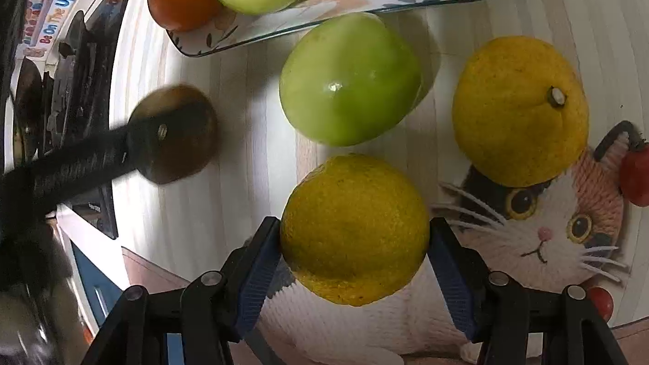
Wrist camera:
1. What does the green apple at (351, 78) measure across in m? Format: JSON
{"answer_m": 0.055}
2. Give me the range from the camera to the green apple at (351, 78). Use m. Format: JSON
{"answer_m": 0.097}
